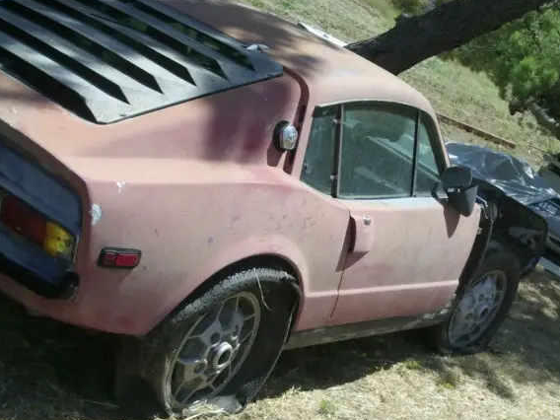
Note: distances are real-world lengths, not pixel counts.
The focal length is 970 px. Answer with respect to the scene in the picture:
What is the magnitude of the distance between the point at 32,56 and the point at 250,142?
1.00 meters

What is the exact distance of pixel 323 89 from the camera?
177 inches

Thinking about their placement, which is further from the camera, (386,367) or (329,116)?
(386,367)

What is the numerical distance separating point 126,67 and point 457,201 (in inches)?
82.5

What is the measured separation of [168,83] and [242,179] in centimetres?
52

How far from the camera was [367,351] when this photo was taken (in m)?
6.06

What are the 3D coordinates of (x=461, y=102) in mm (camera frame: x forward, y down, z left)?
(18645, -2060, -3472)

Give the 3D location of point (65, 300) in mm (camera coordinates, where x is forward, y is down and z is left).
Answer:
(3641, 339, 805)

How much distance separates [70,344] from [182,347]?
724 mm

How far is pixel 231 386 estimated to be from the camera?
4607 millimetres

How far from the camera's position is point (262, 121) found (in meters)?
4.20

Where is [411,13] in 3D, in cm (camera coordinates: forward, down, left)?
(2647, -533, -357)

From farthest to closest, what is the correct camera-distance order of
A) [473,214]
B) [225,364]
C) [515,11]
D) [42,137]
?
[515,11]
[473,214]
[225,364]
[42,137]

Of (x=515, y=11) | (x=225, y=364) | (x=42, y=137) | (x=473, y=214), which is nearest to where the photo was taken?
(x=42, y=137)

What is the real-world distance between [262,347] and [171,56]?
4.62 feet

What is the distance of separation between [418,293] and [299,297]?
111 centimetres

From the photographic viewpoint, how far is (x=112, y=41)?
4.33m

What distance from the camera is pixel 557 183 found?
14.7 m

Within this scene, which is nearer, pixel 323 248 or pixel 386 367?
pixel 323 248

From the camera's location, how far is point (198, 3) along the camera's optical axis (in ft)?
16.8

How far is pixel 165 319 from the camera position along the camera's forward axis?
3.94 metres

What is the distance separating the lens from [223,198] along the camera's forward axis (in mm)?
3898

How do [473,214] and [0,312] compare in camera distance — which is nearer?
[0,312]
